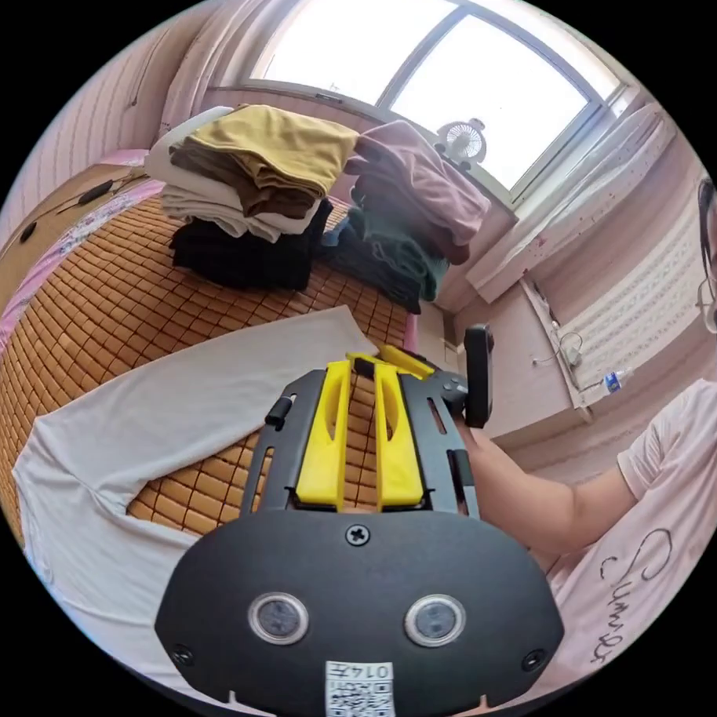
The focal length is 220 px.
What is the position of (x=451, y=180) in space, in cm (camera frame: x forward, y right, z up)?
(32.0, 17.5, 34.3)

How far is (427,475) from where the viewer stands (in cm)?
6.4

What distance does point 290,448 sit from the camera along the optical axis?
72 mm

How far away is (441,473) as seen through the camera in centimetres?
6.4

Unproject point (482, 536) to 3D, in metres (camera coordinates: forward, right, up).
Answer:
(0.041, 0.032, -0.047)

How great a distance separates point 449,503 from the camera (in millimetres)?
55

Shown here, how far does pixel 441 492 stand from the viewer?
58 millimetres

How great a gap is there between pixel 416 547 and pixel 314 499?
0.033 meters

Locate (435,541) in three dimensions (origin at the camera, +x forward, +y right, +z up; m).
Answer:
(0.042, 0.019, -0.046)

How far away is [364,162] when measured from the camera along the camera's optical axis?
10.88 inches

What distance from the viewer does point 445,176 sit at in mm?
312

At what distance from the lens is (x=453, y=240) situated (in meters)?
0.332

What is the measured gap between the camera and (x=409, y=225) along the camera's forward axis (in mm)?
342
